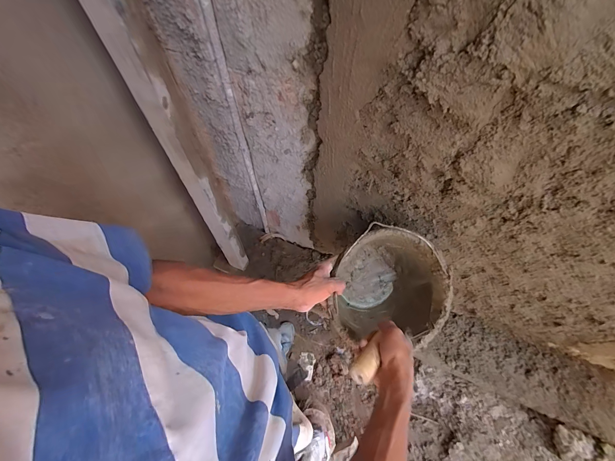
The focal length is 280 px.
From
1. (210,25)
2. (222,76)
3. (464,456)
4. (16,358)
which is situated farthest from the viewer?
(464,456)

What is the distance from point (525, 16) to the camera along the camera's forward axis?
0.875 ft

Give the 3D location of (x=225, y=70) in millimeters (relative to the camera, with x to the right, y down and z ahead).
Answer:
(-146, -286, 494)

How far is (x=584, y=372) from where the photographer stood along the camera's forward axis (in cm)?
84.2

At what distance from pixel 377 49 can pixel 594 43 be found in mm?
208

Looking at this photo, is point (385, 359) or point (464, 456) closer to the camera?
point (385, 359)

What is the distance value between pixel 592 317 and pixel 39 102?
1.10 m

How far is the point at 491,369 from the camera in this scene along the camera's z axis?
850 millimetres

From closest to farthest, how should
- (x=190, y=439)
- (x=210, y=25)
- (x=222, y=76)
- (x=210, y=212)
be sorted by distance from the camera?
(x=190, y=439), (x=210, y=25), (x=222, y=76), (x=210, y=212)

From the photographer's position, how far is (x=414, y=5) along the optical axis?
29.4cm

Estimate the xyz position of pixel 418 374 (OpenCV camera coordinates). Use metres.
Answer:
(0.404, 0.525, 1.010)

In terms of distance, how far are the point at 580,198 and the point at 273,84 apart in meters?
0.50

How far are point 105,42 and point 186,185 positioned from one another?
304 mm

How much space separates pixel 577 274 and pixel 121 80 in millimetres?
876

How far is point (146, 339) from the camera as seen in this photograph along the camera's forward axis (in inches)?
10.03

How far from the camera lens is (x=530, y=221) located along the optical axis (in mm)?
472

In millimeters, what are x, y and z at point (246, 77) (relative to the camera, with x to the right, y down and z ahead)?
(-108, -268, 484)

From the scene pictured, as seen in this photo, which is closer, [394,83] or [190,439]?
[190,439]

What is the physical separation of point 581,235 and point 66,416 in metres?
0.67

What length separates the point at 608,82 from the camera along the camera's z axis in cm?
28.4

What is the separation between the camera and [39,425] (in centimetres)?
14.8

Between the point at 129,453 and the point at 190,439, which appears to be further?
the point at 190,439

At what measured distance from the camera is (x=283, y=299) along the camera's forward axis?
460 millimetres
